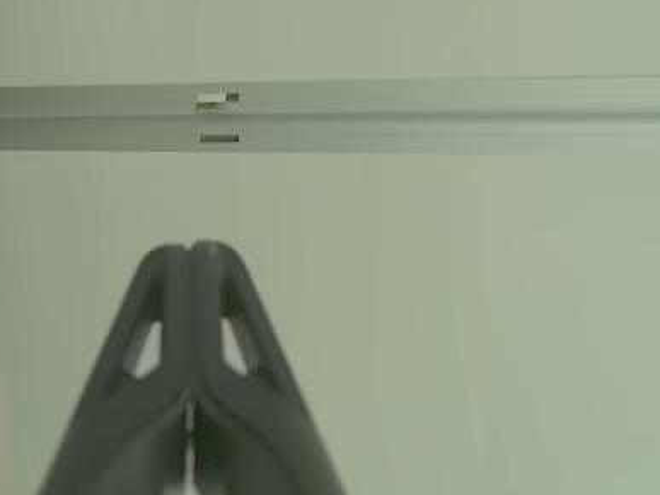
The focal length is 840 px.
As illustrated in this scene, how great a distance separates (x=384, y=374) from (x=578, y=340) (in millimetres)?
178

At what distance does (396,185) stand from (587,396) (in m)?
0.297

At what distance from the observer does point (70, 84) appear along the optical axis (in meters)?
0.675

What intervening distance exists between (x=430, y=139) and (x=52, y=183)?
0.323 metres

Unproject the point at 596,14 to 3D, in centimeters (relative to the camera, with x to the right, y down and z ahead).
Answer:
(19.2, -17.1, 66.0)

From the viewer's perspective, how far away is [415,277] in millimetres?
785

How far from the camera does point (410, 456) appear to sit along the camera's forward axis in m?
0.893

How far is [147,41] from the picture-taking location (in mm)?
657

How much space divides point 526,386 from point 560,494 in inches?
5.78

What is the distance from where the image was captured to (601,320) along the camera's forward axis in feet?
2.692

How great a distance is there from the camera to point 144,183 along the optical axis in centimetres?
71.7

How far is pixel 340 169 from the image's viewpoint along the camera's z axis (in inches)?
28.57

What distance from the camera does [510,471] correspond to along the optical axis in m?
0.906

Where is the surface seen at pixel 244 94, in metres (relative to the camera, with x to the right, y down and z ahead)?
(-0.070, -0.125, 0.691)

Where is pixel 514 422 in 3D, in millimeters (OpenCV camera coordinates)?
(175, 172, 875)

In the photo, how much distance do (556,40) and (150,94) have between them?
1.041ft

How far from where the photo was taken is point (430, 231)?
76.4cm
